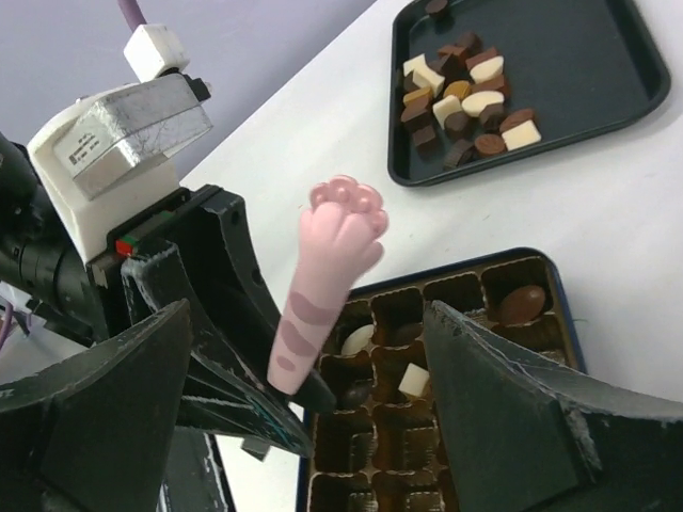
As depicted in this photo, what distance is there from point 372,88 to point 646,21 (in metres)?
0.296

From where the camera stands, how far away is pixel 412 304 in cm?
36.3

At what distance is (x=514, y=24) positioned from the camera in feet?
1.763

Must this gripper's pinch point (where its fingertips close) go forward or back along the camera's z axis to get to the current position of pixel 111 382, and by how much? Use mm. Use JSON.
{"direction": "back", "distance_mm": 64}

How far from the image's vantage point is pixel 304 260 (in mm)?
157

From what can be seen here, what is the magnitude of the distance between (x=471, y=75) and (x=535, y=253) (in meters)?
0.290

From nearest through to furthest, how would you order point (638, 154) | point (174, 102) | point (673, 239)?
1. point (174, 102)
2. point (673, 239)
3. point (638, 154)

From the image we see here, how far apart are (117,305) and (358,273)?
0.104 meters

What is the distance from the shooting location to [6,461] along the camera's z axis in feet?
0.183

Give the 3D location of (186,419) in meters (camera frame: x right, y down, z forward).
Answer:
(-0.077, 0.081, 0.222)

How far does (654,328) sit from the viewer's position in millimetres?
305

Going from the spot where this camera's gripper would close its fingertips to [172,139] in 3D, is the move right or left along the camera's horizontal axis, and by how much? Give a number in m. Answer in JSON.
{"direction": "left", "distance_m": 0.045}

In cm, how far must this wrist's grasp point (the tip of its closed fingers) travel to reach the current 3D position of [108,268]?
8.3

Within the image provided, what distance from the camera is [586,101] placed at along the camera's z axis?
1.399 ft

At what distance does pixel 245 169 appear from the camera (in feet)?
2.218

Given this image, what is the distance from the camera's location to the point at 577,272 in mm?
348

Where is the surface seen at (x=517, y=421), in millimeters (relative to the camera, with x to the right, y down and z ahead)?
(31, 29, 83)

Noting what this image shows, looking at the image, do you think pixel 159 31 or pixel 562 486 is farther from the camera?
pixel 159 31

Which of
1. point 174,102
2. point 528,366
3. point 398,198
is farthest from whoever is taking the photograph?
point 398,198

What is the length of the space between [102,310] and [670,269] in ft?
1.129

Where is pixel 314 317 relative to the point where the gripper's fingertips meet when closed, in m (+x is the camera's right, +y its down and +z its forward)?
(0.002, 0.005, 0.020)

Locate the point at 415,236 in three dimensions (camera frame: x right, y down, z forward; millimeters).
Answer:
(70, -19, 445)

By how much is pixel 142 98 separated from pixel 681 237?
0.348 meters

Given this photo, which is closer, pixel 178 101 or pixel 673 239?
pixel 178 101

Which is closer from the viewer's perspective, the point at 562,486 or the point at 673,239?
the point at 562,486

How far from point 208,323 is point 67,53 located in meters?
0.623

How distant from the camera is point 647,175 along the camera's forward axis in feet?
1.187
